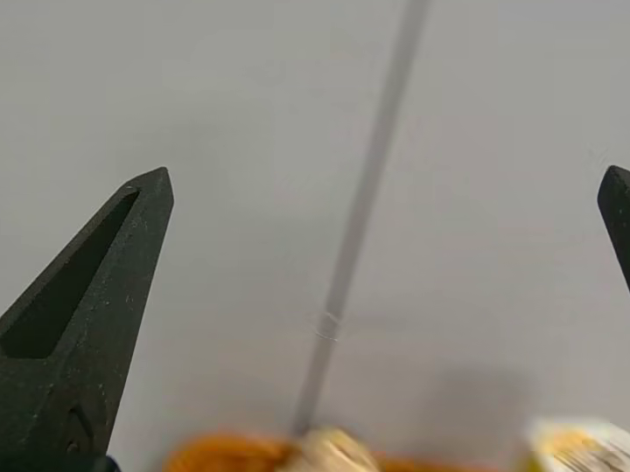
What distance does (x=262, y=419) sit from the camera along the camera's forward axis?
0.411 metres

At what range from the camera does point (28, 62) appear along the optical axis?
0.274m

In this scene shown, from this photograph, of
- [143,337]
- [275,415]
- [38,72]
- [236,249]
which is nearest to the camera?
[38,72]

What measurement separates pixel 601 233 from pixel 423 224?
103mm

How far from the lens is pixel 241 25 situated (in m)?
0.261

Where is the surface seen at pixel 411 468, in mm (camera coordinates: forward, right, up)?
(422, 71, -171)

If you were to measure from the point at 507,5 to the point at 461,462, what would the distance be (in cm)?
33.0

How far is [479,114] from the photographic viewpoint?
0.281 m

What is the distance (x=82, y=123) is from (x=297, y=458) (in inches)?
10.21

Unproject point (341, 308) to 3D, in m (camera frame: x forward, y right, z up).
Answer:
(0.352, 0.017, -0.044)

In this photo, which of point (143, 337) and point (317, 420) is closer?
point (143, 337)

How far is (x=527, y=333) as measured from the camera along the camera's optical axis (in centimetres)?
36.0

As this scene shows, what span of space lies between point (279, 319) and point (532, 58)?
20.8 centimetres

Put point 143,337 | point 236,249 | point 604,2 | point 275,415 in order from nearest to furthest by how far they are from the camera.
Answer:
point 604,2, point 236,249, point 143,337, point 275,415

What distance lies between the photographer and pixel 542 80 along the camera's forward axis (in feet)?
0.887

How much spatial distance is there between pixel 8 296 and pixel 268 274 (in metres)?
0.164

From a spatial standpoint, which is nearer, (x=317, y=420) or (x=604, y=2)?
(x=604, y=2)

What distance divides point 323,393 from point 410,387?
6.0 cm

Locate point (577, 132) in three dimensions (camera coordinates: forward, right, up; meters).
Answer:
(0.284, 0.134, 0.053)

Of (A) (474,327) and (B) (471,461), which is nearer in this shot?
(A) (474,327)

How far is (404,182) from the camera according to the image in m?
0.303

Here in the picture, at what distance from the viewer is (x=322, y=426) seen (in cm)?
41.4

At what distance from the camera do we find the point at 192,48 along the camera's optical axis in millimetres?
267
